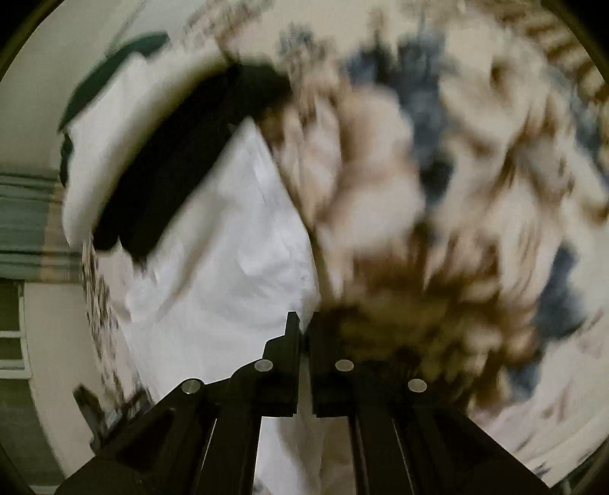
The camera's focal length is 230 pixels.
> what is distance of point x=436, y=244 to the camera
It's 0.130 m away.
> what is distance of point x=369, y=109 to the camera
It's 0.145 m away.
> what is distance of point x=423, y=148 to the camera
It's 0.128 m away.
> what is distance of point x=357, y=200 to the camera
It's 0.155 m away.
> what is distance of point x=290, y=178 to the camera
It's 0.181 m away.
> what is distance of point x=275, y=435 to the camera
It's 0.184 m away.
